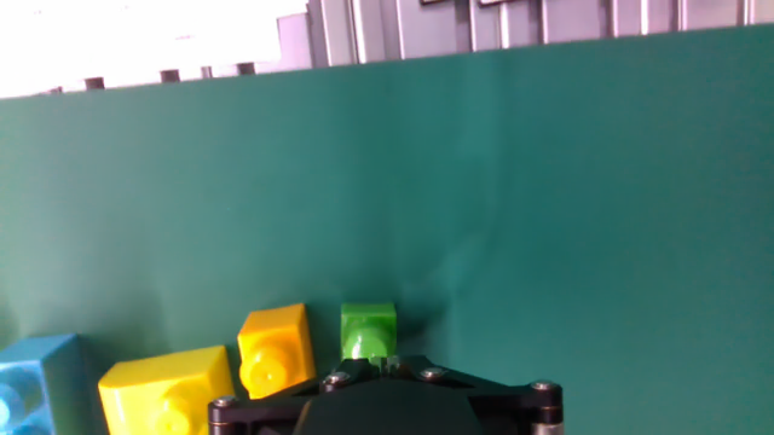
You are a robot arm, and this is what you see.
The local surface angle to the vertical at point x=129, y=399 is 82 deg.
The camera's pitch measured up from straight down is 10 deg.
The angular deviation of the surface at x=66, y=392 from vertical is 2 deg.
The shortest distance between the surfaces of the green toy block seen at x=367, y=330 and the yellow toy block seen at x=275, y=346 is 1.7 centimeters.
